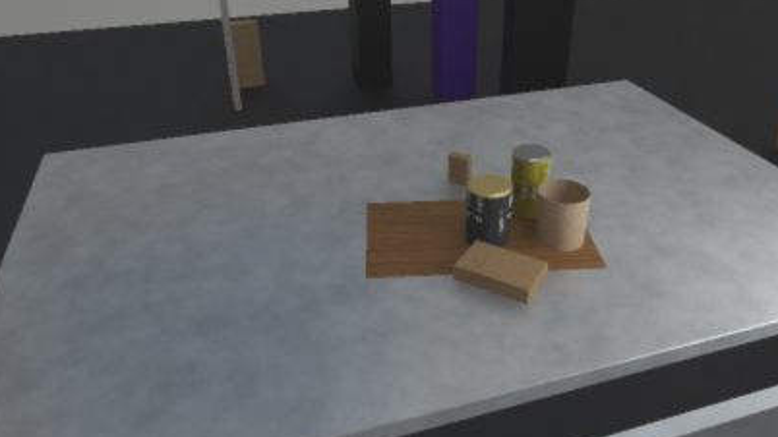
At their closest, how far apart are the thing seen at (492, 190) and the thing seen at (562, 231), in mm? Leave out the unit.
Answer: 45
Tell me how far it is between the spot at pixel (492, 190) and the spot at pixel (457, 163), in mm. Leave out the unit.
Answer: 231
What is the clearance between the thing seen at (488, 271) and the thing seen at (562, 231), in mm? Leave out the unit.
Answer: 71
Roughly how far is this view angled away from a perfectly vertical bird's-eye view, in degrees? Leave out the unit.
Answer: 58
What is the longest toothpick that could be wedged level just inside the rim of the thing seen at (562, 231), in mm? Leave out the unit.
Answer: 81
